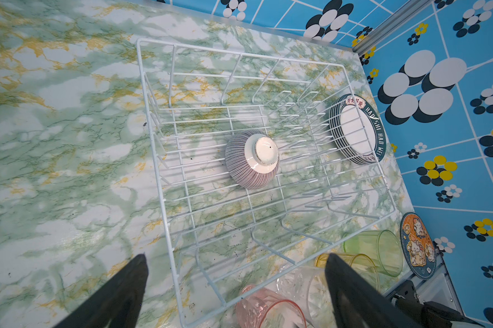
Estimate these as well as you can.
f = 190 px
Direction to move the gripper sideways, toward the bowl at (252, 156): right.
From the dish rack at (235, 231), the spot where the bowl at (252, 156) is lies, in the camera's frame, 1.1 inches right, 5.2 inches up and 1.2 inches back.
